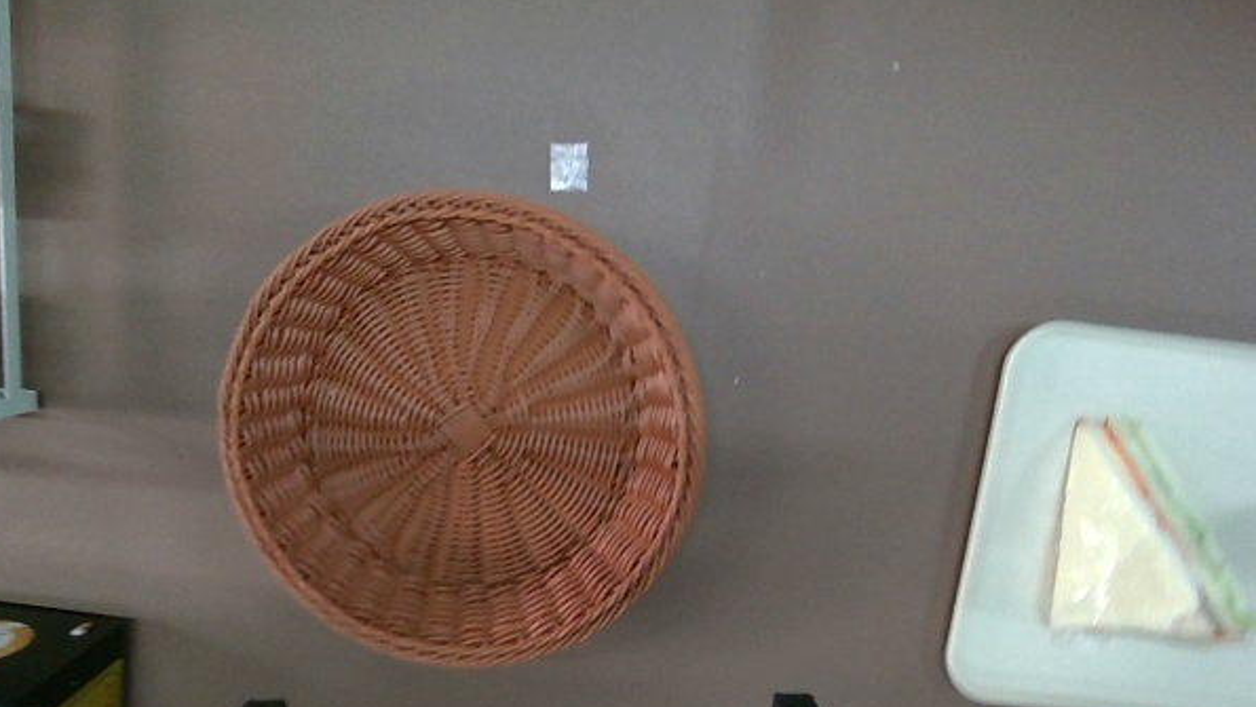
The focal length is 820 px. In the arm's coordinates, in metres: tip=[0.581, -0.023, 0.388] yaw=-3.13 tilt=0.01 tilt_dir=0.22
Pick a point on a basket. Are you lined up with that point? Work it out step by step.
Basket: at (461, 427)
Spot straight below the gripper: (568, 392)
Gap right in the image: about -0.071 m
Gap up in the image: about -0.023 m
Image right, in the arm's axes = (cos(yaw), sin(yaw)) = (cos(-3.13), sin(-3.13)) = (-1.000, -0.012)
Image up, in the arm's axes = (-sin(yaw), cos(yaw)) = (0.012, -1.000)
Move = gap right * image right + gap up * image up = -0.071 * (-1.000, -0.012) + (-0.023) * (0.012, -1.000) = (0.071, 0.024) m
Goal = tip + move = (0.581, -0.023) + (0.071, 0.024) = (0.652, 0.001) m
Length of the move = sqrt(0.071^2 + 0.024^2) = 0.075 m
Lined up (within 0.02 m)? 0.075 >= 0.02, so no
